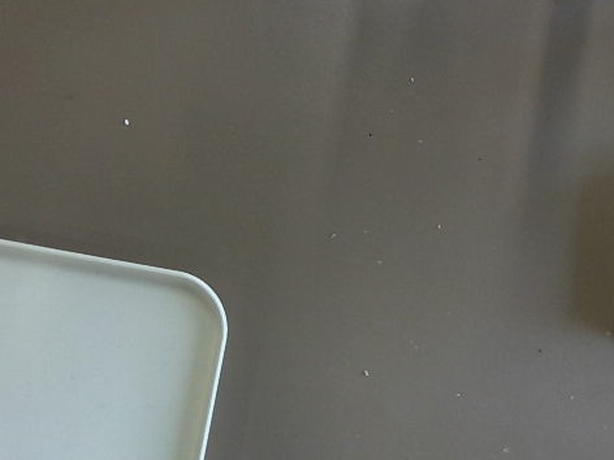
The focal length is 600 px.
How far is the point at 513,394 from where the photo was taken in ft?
1.195

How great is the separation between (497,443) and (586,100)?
0.220 meters

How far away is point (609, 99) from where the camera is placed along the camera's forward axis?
14.67 inches

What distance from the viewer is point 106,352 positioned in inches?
14.26

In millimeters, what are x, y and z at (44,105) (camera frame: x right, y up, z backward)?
(-160, 76, -370)

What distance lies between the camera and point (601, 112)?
1.221 feet

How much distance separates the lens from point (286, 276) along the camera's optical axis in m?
0.366

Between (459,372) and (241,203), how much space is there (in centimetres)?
16.8

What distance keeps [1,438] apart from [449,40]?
36.1cm

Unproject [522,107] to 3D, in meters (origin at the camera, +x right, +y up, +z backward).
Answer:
(0.135, 0.077, -0.372)

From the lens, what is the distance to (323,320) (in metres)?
0.365

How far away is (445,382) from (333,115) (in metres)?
0.177

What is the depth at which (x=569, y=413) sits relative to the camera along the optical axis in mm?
364

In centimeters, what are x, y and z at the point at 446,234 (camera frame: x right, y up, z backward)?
(8.6, -0.3, -36.8)

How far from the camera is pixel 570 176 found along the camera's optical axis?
37.0 cm

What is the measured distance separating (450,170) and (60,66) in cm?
24.9

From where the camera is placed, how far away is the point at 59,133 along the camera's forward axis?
0.369 metres

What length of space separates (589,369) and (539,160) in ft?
0.433
